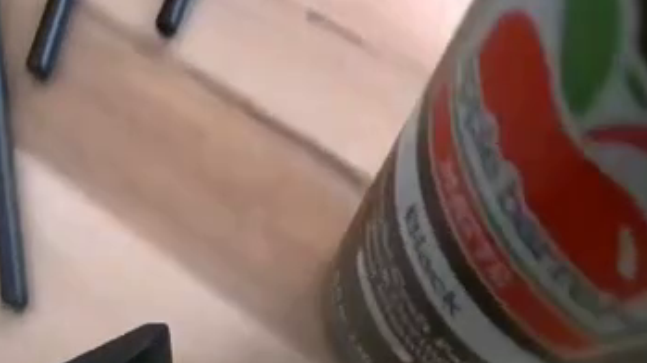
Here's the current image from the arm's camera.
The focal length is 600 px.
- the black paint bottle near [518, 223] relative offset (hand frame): 1 cm right / 4 cm up / 4 cm back
